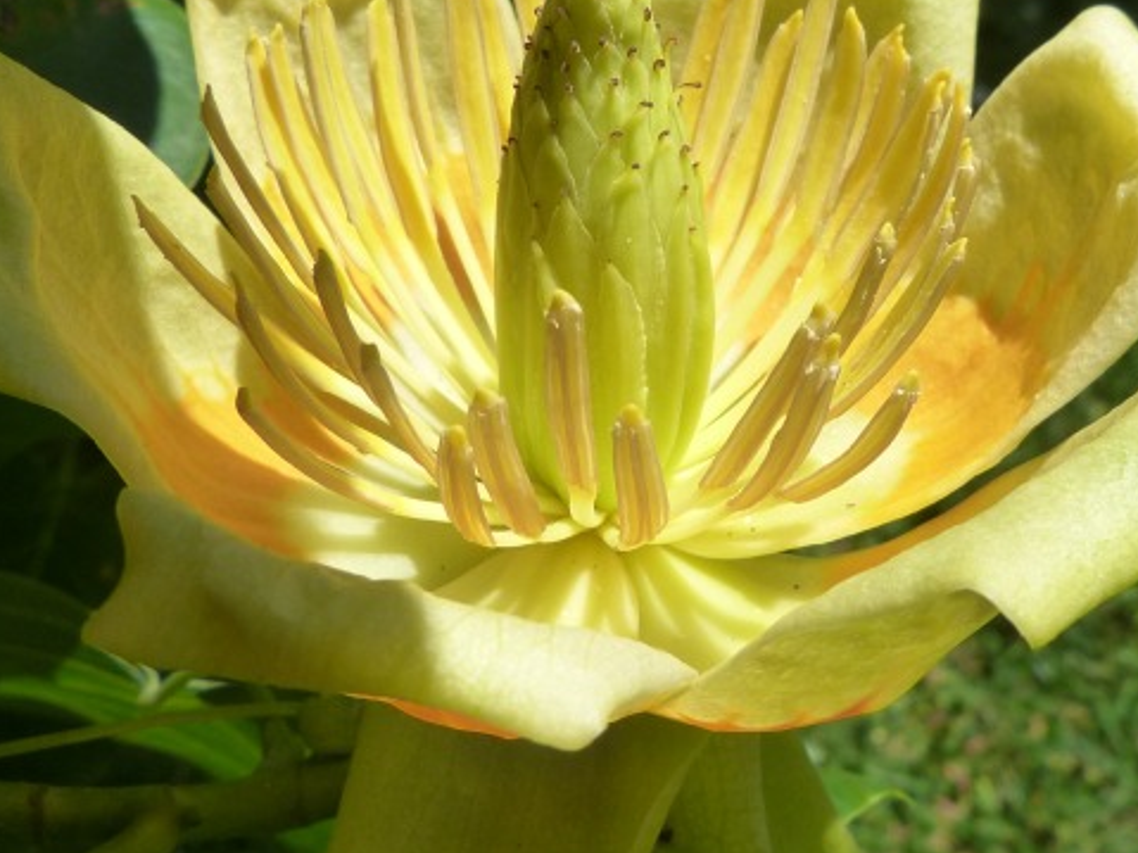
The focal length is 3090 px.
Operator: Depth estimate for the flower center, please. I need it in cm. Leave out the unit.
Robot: 16
